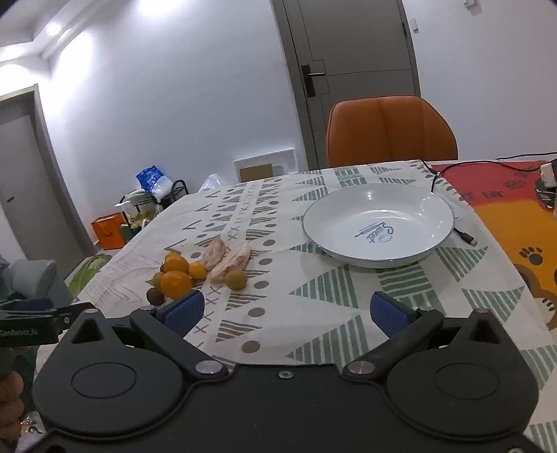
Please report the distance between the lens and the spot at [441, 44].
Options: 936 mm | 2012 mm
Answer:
936 mm
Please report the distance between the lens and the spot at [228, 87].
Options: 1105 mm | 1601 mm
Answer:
1601 mm
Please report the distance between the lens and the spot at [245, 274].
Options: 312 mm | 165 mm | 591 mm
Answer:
312 mm
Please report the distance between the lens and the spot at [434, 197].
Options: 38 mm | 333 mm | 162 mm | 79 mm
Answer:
333 mm
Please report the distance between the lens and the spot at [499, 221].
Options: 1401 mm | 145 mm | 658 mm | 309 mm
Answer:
309 mm
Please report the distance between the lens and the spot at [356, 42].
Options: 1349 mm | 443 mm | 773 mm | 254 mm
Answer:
1349 mm
